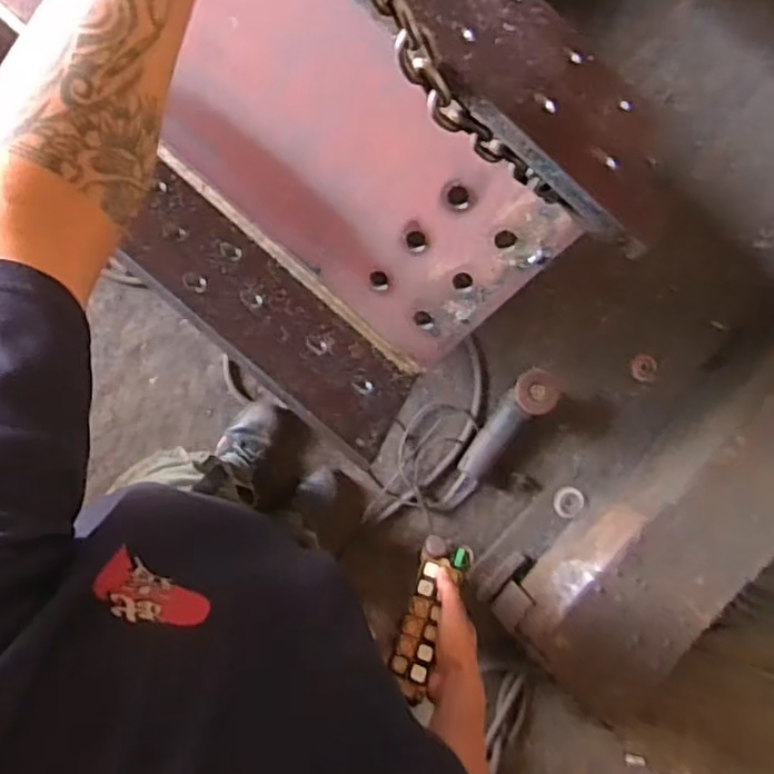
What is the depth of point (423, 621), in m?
0.777
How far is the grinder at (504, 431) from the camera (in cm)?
152.5
